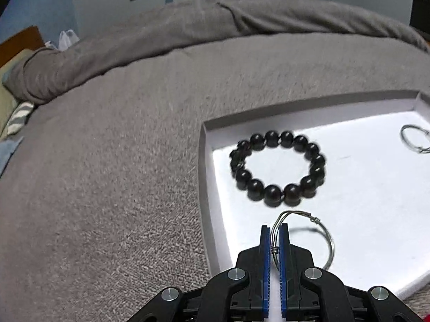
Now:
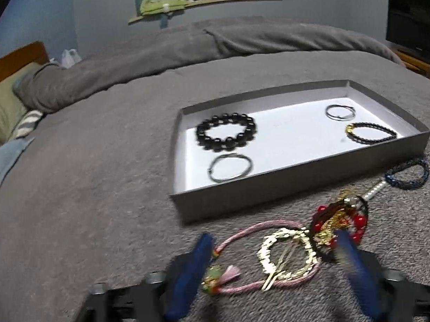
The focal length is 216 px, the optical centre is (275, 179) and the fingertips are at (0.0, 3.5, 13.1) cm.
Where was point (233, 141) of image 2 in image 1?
[297, 191]
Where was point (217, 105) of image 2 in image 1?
[254, 118]
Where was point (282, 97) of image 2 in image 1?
[341, 110]
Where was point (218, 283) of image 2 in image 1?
out of view
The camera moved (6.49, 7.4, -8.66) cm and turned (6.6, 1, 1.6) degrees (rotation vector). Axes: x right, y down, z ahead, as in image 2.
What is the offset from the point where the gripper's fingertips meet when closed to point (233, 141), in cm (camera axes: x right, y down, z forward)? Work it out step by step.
In image 1: (297, 191)
Lens distortion: small
Corrected for the turn = (297, 191) rotated by (-6.6, -1, -1.6) degrees = (294, 216)
Parallax in y = 216 − 141 = 75 px
Pixels from centre = 216 − 179 = 37 px
Depth = (focal length × move down − pixels from centre × move ahead) ÷ parallax = (216 × 7.4 − 37 × (-8.66)) ÷ 75 = (1598.4 − (-320.42)) ÷ 75 = 1918.82 ÷ 75 = 25.6 cm
Right of the camera ≈ -5.1 cm
Down from the camera ≈ -4.6 cm
Offset = (right, down, depth) − fingertips = (-5.1, -4.6, 25.6) − (0.0, 3.5, 13.1) = (-5.1, -8.1, 12.5) cm
Between the fingers? no
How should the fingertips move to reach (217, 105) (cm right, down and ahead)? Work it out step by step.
In image 1: (254, 118)
Lens distortion: too large to triangulate
Depth by eye ≈ 30.1 cm
Right of the camera ≈ -8.7 cm
Down from the camera ≈ -11.0 cm
Offset = (right, down, depth) − fingertips = (-8.7, -11.0, 30.1) − (0.0, 3.5, 13.1) = (-8.7, -14.5, 17.0) cm
Between the fingers? no
